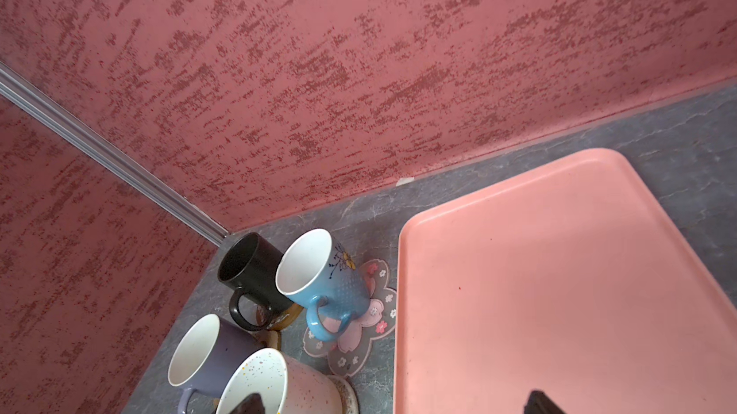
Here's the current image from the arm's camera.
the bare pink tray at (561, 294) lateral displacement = 6.4 inches to the right
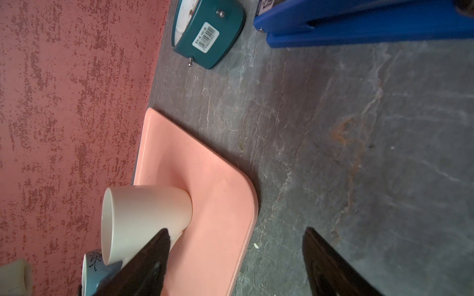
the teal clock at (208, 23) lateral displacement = 1.0 inches to the left
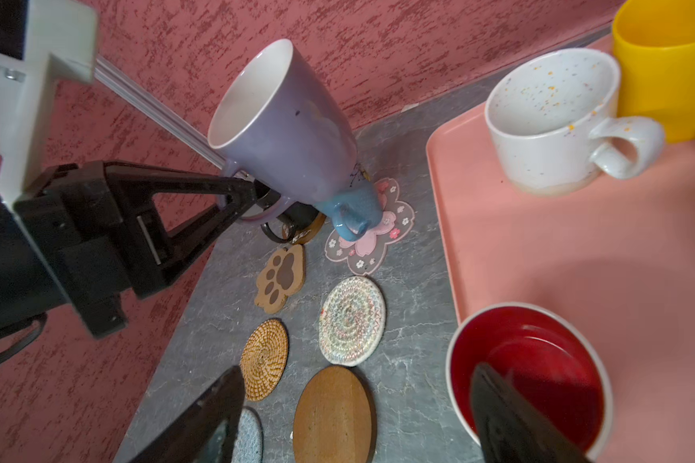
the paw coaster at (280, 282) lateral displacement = 4.8 inches to the left
